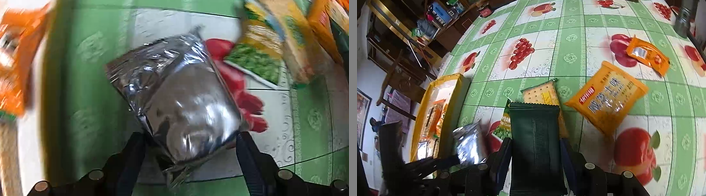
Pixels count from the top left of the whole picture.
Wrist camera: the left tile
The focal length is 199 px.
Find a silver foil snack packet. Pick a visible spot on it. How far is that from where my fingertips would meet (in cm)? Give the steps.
Where the fingertips would meet: at (189, 137), depth ≈ 13.1 cm
Silver foil snack packet: at (181, 96), depth ≈ 10.6 cm
Forward = object depth - fingertip depth = 10.6 - 13.1 = -2.5 cm
Right of the fingertips ≈ -0.5 cm
Down from the fingertips ≈ -2.9 cm
Distance = √(forward² + right² + down²) = √((-2.5)² + (-0.5)² + (-2.9)²) = 3.9 cm
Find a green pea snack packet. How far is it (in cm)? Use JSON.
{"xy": [261, 47], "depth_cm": 16.0}
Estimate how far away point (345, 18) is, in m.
0.21
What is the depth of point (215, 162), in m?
0.14
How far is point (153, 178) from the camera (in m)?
0.12
